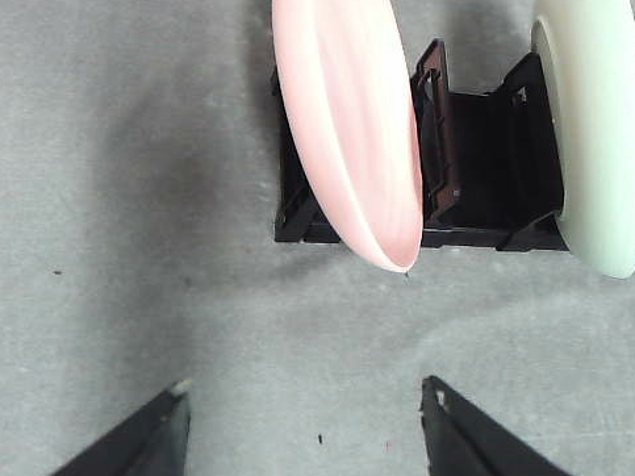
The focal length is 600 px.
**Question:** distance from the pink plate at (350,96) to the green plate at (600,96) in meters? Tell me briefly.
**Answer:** Approximately 0.124m.

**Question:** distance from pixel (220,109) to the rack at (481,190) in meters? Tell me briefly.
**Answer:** Approximately 0.191m.

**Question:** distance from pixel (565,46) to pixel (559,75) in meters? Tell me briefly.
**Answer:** Approximately 0.015m.

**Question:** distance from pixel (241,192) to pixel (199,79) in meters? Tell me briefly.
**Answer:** Approximately 0.085m.

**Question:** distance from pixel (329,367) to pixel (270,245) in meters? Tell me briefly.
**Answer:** Approximately 0.086m.

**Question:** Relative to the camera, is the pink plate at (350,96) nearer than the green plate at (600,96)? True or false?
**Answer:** False.

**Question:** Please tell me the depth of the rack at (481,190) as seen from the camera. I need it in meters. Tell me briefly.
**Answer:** Somewhere near 0.428m.

